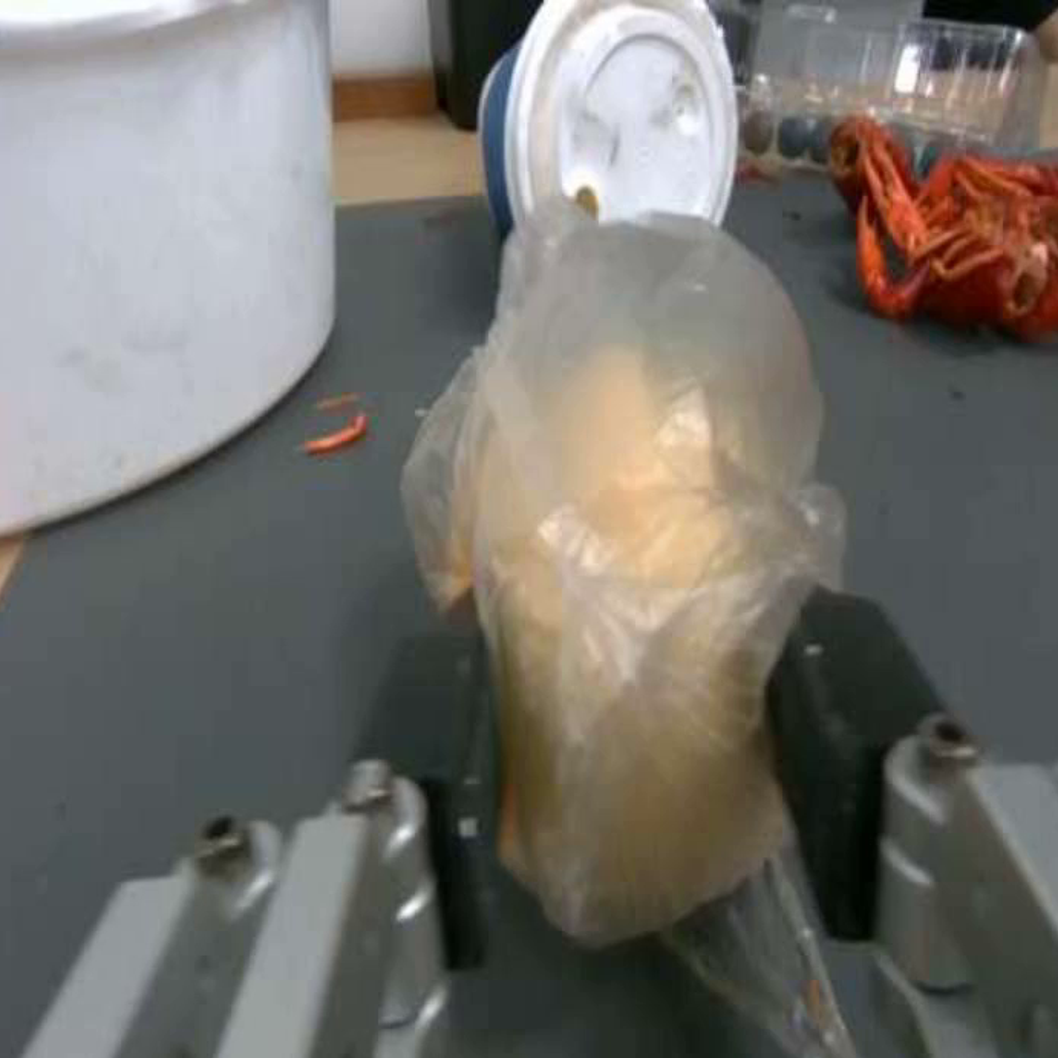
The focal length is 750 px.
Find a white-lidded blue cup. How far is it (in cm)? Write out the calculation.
Location: (610, 104)
Opposite edges: (479, 119), (734, 106)
Apparent size = sqrt((734 - 479)^2 + (119 - 106)^2) = 255 px
Physical size ≈ 9.2 cm
Distance from the camera = focal length * physical size / apparent size = 750 * 9.2 / 255 = 27.1 cm
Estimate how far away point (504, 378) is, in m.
0.113
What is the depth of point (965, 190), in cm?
33.3
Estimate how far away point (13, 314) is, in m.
0.164
